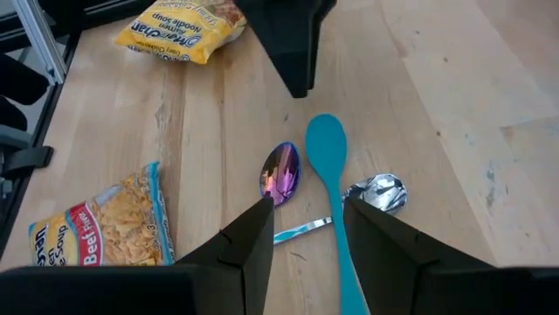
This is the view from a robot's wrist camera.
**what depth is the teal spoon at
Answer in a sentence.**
I'd say 0.24 m.

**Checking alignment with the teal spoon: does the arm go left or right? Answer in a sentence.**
Pretty sure it's right.

